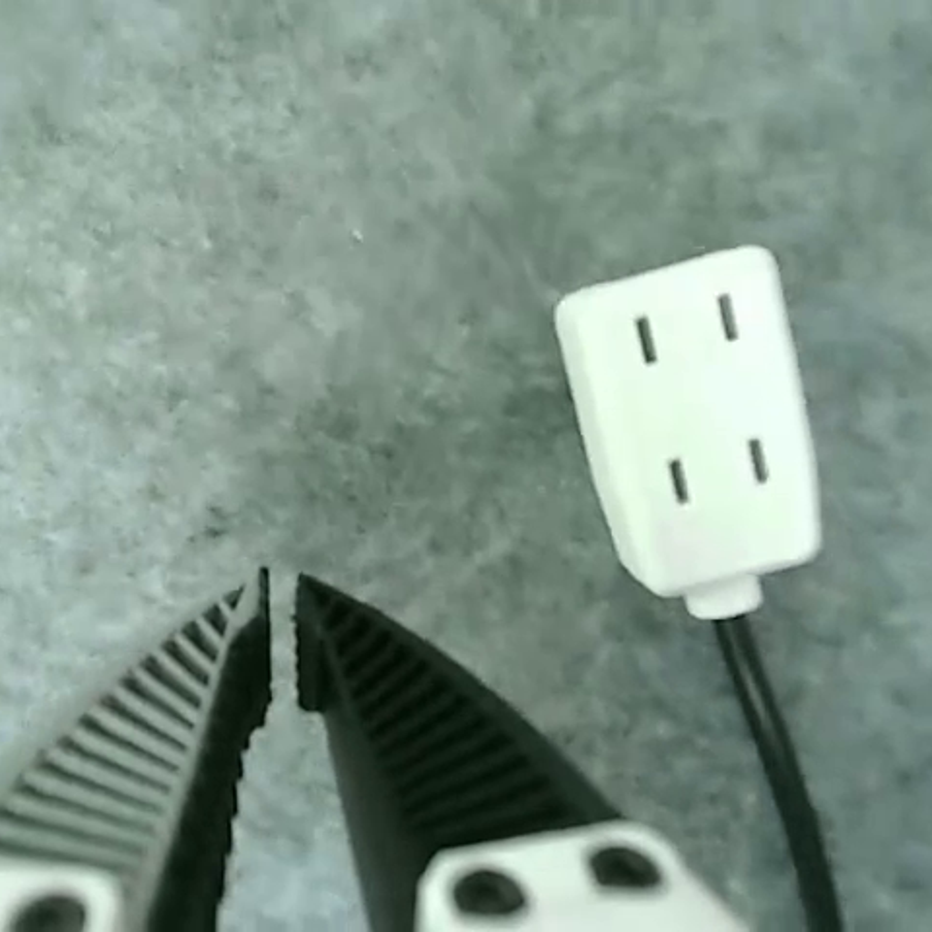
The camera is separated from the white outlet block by 119 mm.
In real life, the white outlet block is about 51 mm long.
